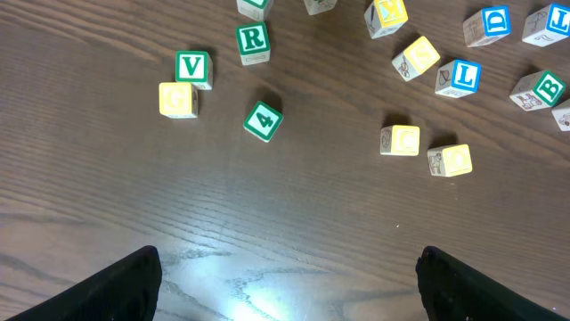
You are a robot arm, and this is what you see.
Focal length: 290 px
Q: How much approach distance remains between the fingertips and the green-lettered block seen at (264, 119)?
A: 201 mm.
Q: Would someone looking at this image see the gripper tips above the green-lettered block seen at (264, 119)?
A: No.
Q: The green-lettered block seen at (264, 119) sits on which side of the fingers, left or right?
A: Left.
